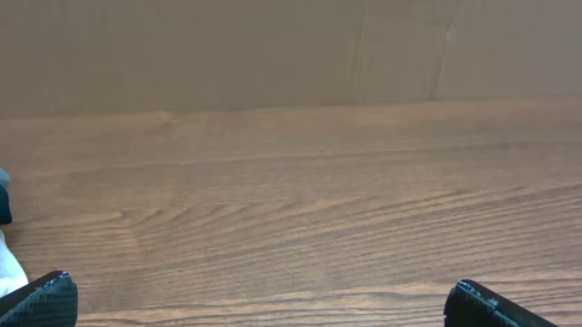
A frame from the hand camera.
Please report the distance between the lens and pixel [499, 170]. [centimeters] Return JSON.
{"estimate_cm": 48.4}
depth check: pixel [332, 302] beyond the brown cardboard wall at pixel [238, 11]? Return JSON.
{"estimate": false}
Which of pixel [65, 212] and pixel [574, 100] is at the front, depth-wise? Return JSON.
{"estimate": "pixel [65, 212]"}
From where this photo was taken, how far away is pixel [427, 76] in centimeters? Return JSON.
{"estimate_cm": 64.6}
the depth at pixel [483, 267] in centimeters? Return JSON.
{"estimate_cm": 34.4}
Is pixel [261, 149] more than 30 centimetres from where the picture was taken? Return JSON.
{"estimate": true}
